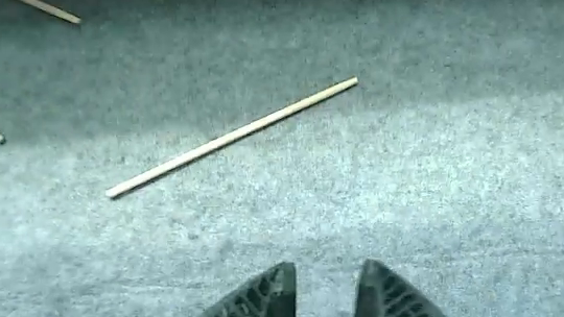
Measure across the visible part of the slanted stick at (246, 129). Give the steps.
Physical size: about 19.4 cm
Endpoints: (106, 195), (356, 79)
Apparent size = sqrt((356 - 106)^2 + (195 - 79)^2) = 276 px
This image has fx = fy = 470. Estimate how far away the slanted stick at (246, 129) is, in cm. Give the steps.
Depth = focal length * physical size / apparent size = 470 * 19.4 / 276 = 33.0 cm
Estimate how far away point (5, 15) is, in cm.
35.5
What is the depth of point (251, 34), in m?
0.36
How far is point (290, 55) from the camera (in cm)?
35.4
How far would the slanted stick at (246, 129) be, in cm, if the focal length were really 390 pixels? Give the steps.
Depth = focal length * physical size / apparent size = 390 * 19.4 / 276 = 27.4 cm
